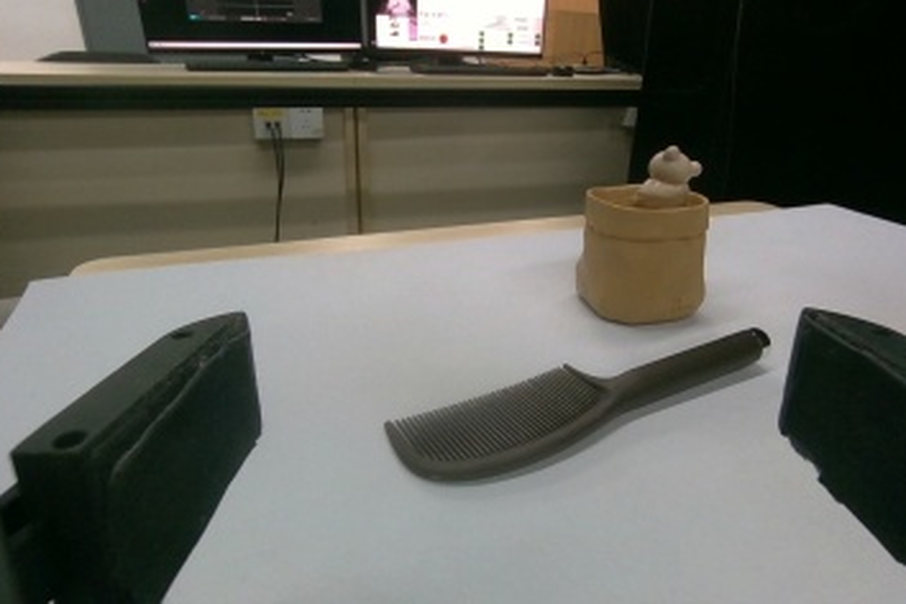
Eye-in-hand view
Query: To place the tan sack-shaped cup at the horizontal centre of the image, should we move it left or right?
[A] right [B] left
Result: B
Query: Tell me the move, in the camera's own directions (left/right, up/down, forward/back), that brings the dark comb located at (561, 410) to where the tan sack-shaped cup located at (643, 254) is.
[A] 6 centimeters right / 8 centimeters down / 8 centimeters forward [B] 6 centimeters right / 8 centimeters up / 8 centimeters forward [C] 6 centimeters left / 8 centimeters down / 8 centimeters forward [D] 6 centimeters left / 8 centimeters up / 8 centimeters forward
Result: B
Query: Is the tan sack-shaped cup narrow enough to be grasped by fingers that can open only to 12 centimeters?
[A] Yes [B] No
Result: A
